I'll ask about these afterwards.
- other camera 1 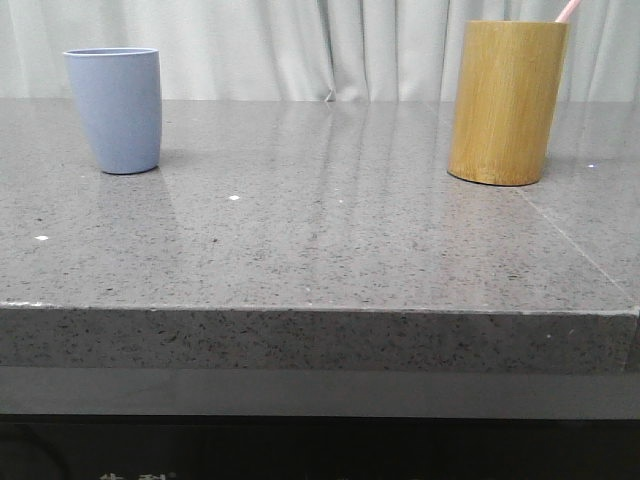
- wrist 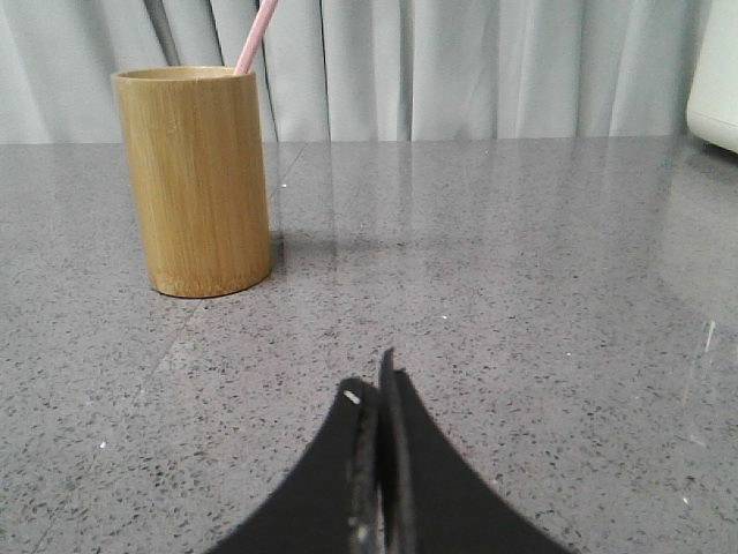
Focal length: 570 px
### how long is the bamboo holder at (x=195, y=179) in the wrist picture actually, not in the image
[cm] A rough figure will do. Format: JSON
{"estimate_cm": 15}

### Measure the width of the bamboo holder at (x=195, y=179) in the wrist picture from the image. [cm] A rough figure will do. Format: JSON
{"estimate_cm": 8}

